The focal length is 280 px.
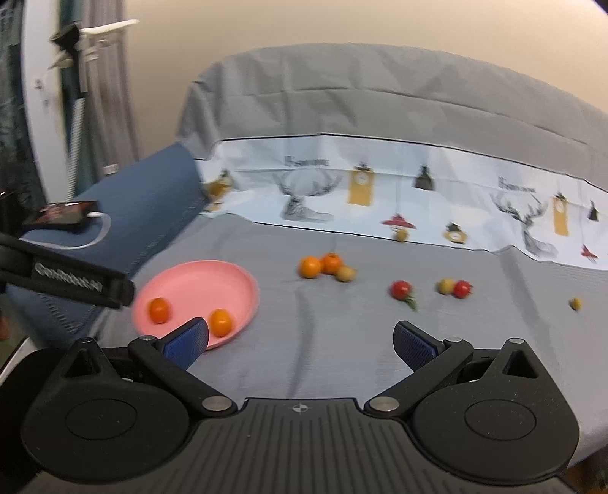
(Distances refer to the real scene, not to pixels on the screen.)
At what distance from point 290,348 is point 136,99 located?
1167mm

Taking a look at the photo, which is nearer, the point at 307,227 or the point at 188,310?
the point at 188,310

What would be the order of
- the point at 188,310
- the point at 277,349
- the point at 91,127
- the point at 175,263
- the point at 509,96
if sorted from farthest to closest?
the point at 91,127 > the point at 509,96 > the point at 175,263 > the point at 188,310 > the point at 277,349

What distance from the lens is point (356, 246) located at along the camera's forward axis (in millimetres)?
581

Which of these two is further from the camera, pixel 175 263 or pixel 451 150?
pixel 451 150

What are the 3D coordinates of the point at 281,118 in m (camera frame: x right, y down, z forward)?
(-0.052, -0.367, 0.705)

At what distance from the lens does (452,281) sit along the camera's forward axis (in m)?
0.450

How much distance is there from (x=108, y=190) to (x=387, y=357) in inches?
23.13

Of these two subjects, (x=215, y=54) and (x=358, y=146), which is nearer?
(x=358, y=146)

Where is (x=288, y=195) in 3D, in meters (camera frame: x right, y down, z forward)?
(-0.033, -0.158, 0.749)

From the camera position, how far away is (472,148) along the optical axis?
2.106 ft

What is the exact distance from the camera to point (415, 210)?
67.4cm

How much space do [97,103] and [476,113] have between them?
1.152 meters

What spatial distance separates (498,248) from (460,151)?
0.959 feet

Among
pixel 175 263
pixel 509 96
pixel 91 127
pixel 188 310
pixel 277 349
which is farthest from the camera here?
pixel 91 127

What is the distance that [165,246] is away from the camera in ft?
1.882

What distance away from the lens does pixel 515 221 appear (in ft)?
1.940

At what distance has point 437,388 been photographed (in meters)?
0.064

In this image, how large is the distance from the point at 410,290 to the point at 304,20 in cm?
83.4

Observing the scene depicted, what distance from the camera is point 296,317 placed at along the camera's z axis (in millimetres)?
421

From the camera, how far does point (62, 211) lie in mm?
360

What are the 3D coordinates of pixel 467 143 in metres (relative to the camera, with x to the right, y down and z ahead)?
(0.457, -0.304, 0.642)

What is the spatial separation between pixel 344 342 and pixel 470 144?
2.114 ft
